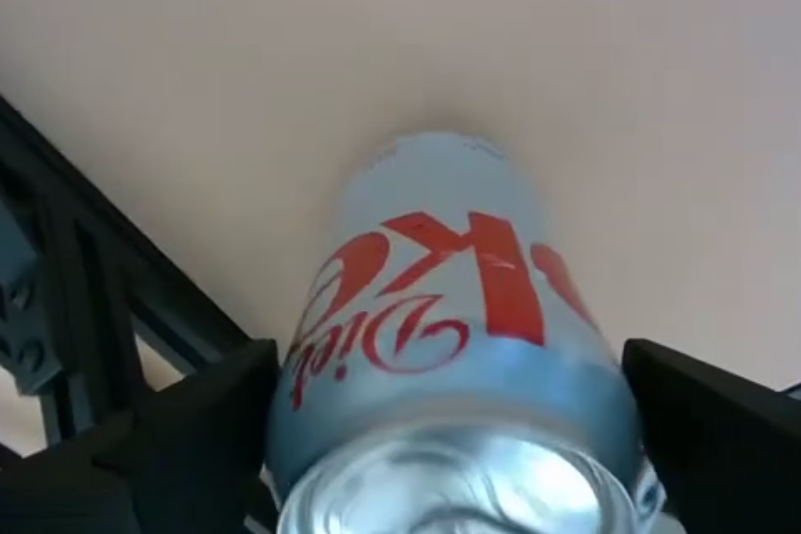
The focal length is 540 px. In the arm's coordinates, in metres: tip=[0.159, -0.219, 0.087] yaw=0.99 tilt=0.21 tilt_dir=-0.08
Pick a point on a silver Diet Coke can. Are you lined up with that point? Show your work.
Silver Diet Coke can: pixel (445, 365)
Spot straight below the gripper: (450, 364)
Error right in the picture ≈ -0.007 m
Error up in the picture ≈ 0.022 m
Picture right, in the arm's axes = (cos(yaw), sin(yaw)) = (cos(0.99), sin(0.99)) = (0.549, 0.836)
Picture up, in the arm's axes = (-sin(yaw), cos(yaw)) = (-0.836, 0.549)
Move = error right × picture right + error up × picture up = -0.007 × (0.549, 0.836) + 0.022 × (-0.836, 0.549) = (-0.022, 0.006) m
Target = tip + move = (0.159, -0.219) + (-0.022, 0.006) = (0.137, -0.213) m
Length of the move = √((-0.022)² + 0.006²) = 0.023 m
Lined up (within 0.02 m)? 0.023 ≥ 0.02, so no
